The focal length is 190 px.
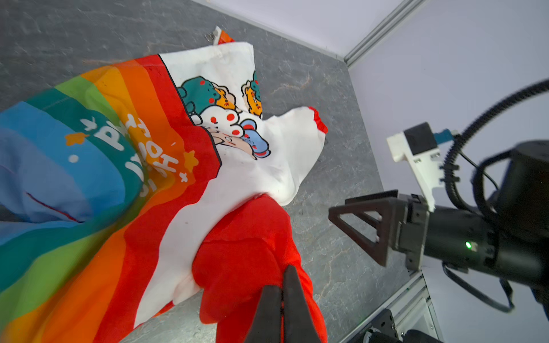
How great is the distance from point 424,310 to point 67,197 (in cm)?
82.2

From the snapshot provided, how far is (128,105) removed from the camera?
26.6 centimetres

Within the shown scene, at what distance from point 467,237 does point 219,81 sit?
15.73 inches

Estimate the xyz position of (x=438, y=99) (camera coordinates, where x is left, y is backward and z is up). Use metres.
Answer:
(-0.454, -0.546, 0.185)

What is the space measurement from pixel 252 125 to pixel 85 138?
0.770ft

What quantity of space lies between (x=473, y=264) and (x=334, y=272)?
0.901 ft

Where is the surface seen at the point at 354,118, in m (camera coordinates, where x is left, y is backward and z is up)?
(-0.252, -0.641, 0.158)

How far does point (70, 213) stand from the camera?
20.1cm

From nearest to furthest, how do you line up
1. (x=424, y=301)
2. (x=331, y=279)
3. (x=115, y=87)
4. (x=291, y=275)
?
(x=291, y=275)
(x=115, y=87)
(x=331, y=279)
(x=424, y=301)

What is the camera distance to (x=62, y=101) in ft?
0.773

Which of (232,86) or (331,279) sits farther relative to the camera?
(331,279)

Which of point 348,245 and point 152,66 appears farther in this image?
point 348,245

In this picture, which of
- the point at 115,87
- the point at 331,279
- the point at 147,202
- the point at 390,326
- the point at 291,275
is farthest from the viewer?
the point at 390,326

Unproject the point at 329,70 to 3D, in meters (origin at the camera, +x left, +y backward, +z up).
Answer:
(-0.169, -0.639, 0.305)

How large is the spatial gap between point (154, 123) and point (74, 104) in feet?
0.279

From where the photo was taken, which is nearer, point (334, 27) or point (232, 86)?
point (232, 86)

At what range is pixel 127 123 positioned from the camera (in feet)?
0.841

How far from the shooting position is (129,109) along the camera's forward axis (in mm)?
266

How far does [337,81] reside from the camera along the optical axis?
646mm

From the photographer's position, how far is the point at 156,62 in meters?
0.301

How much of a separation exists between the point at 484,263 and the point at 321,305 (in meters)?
0.285

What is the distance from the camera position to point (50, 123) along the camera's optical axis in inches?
8.48

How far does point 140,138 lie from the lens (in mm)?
260
